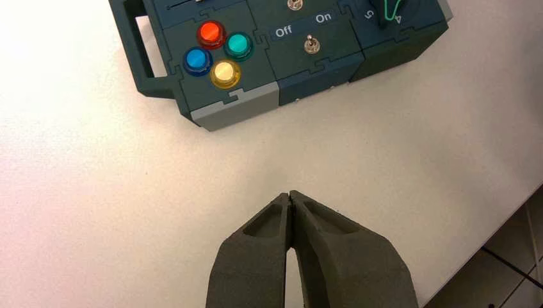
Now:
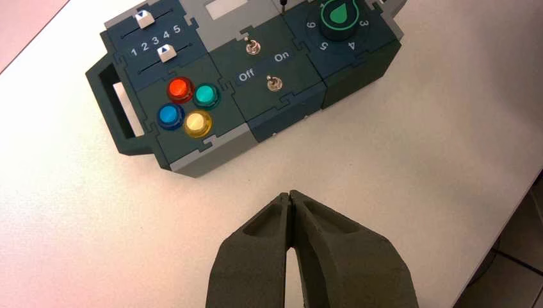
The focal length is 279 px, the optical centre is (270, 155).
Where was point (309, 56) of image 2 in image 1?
[352, 22]
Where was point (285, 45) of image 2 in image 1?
[329, 6]
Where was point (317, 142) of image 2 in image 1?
[338, 114]
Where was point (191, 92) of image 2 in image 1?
[223, 40]
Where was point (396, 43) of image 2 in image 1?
[443, 25]
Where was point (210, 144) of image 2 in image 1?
[236, 97]
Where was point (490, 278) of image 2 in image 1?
[473, 270]
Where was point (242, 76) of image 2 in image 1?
[279, 31]
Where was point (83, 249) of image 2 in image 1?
[84, 186]
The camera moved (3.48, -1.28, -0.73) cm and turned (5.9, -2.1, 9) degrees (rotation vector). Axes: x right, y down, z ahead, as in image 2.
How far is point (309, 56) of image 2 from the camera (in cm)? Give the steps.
Same point in image 1: (352, 22)
Lens distortion: small
Without the rotation = (352, 22) rotated by (-5.9, 2.1, -9) degrees = (340, 43)
Disparity in x = 340 - 309 = 31 px
Pixels from centre = 340 - 270 = 70 px
Depth = (focal length · move right - pixels from centre · move ahead) / disparity = (279 · 3.48 - 70 · (-0.73)) / 31 = (970.92 - (-51.1)) / 31 = 1022.02 / 31 = 33.0 cm
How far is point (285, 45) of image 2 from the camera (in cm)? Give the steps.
Same point in image 1: (329, 6)
Lens distortion: small
Without the rotation = (329, 6) rotated by (-5.9, 2.1, -9) degrees = (316, 32)
Disparity in x = 316 - 285 = 31 px
Pixels from centre = 316 - 270 = 46 px
Depth = (focal length · move right - pixels from centre · move ahead) / disparity = (279 · 3.48 - 46 · (-0.73)) / 31 = (970.92 - (-33.58)) / 31 = 1004.5 / 31 = 32.4 cm
